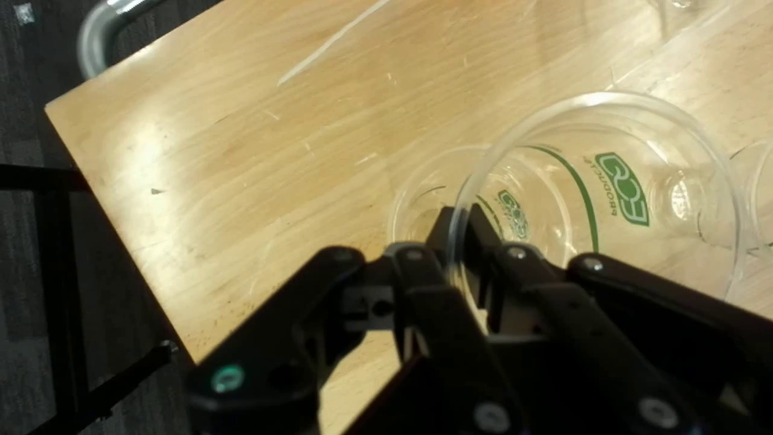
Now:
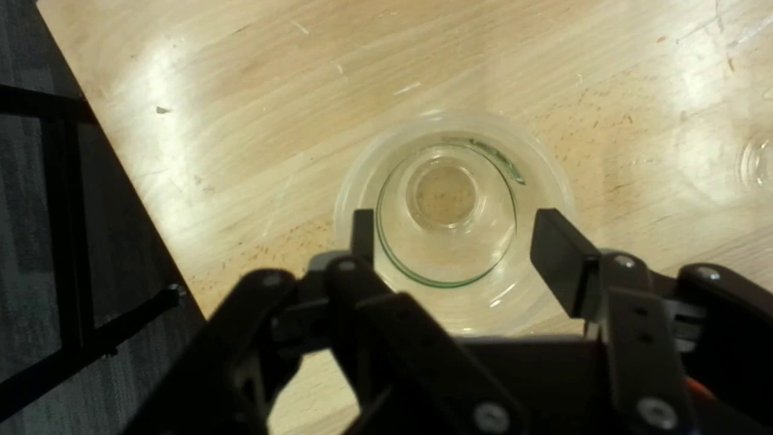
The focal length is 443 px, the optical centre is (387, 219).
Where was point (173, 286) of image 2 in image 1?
[165, 343]
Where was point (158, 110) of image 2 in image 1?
[153, 191]
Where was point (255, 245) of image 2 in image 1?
[242, 303]
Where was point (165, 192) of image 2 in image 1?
[161, 262]
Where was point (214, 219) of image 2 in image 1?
[205, 282]
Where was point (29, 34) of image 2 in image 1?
[18, 109]
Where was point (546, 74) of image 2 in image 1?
[480, 140]
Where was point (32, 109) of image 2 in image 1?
[26, 184]
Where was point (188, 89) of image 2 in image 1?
[178, 171]
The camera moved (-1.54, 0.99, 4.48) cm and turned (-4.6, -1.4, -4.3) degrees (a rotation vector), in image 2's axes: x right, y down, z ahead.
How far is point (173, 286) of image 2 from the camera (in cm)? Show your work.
Match in image 1: (165, 343)
Lens distortion: small
With the camera's turn undone = (165, 343) rotated by (4.6, 1.4, 4.3) degrees = (175, 288)
Disparity in x = 175 − 173 = 2 px, too small to triangulate
Depth ≈ 113.6 cm
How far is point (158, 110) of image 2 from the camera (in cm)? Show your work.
Match in image 1: (153, 191)
Lens distortion: small
With the camera's turn undone = (153, 191) rotated by (4.6, 1.4, 4.3) degrees = (169, 139)
Disparity in y = 139 − 110 = 29 px
Pixels from centre = 139 − 219 = -80 px
Depth = (focal length × move down − pixels from centre × move ahead) / disparity = (443 × 0.99 − (-80) × 4.48) / 29 = (438.57 − (-358.4)) / 29 = 796.97 / 29 = 27.5 cm
